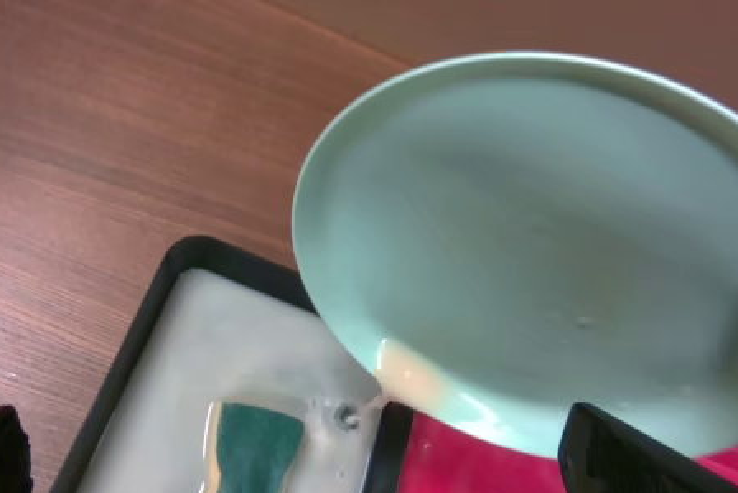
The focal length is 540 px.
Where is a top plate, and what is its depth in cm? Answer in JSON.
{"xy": [555, 220], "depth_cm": 18.0}
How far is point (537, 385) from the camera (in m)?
0.213
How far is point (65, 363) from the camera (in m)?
0.345
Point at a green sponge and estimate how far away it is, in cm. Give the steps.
Position in the image: (252, 434)
Edge pixels: (208, 470), (284, 482)
Size in pixels = sqrt((284 - 208)^2 + (482 - 470)^2) = 77 px
Real size ≈ 4.7 cm
Depth = focal length * real size / size in pixels = 540 * 4.7 / 77 = 33.0 cm
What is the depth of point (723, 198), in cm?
15.2
